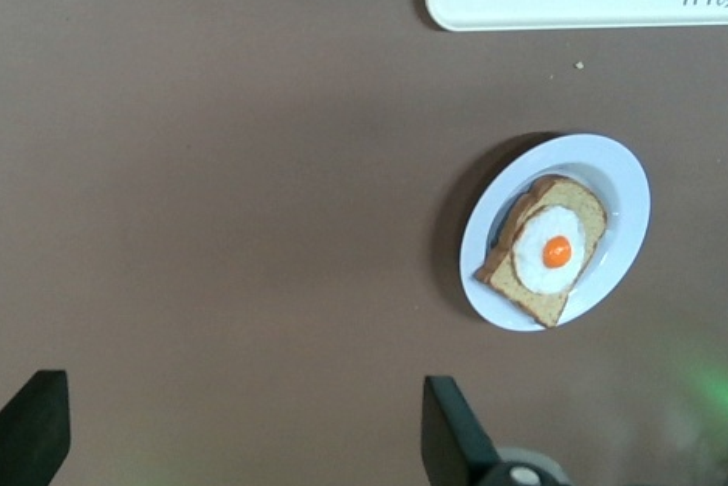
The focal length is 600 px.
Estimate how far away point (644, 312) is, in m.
0.729
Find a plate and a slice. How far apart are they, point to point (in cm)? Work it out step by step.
Plate: at (598, 162), depth ≈ 59.0 cm
Slice: at (553, 193), depth ≈ 59.5 cm
Offset in the image plane ≈ 5.3 cm
Depth offset = 59.5 - 59.0 = 0.5 cm
Total distance = √(offset in the image plane² + depth offset²) = √(5.3² + 0.5²) = 5.3 cm
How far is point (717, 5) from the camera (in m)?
0.597
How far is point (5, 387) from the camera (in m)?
0.549
